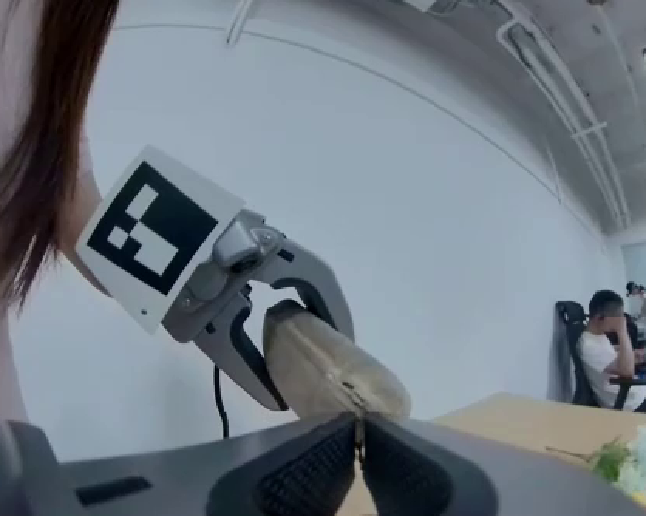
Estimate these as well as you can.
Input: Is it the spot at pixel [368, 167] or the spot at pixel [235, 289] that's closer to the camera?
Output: spot at pixel [235, 289]
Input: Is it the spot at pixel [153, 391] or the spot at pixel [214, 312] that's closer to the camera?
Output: spot at pixel [214, 312]
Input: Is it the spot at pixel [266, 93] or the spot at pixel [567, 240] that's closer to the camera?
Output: spot at pixel [266, 93]
